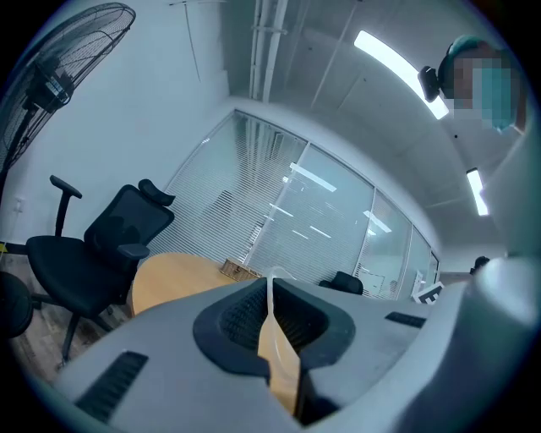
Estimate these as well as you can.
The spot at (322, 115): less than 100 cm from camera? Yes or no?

No

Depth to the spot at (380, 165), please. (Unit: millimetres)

1662 mm or so.

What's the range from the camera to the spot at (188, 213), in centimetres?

Its depth is about 114.5 cm.

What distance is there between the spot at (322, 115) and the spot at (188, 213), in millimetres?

I'd say 2359 mm.

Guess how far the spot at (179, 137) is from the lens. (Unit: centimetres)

It's roughly 112.3 cm from the lens.

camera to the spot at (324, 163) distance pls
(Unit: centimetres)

I'd estimate 147.5 cm.

